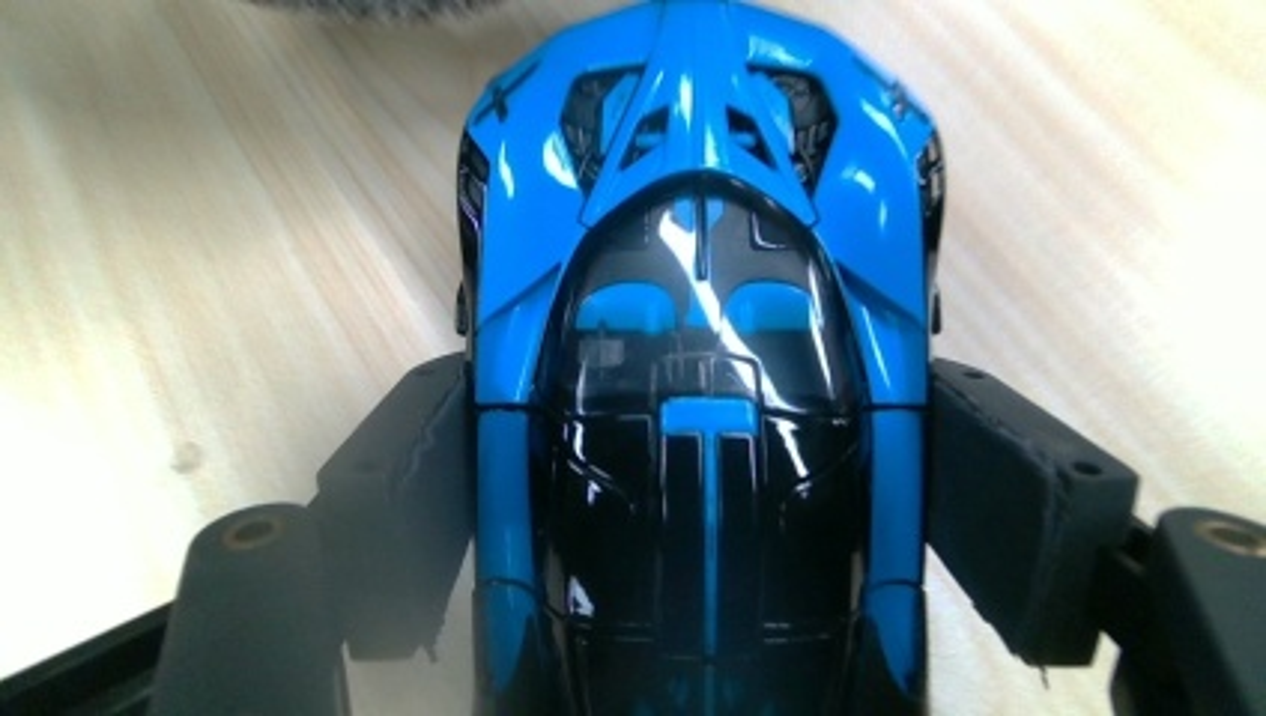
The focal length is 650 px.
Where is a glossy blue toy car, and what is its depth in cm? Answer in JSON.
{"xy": [700, 183], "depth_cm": 7.9}
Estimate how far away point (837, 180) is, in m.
0.08
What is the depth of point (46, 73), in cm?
16.3
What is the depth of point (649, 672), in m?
0.07
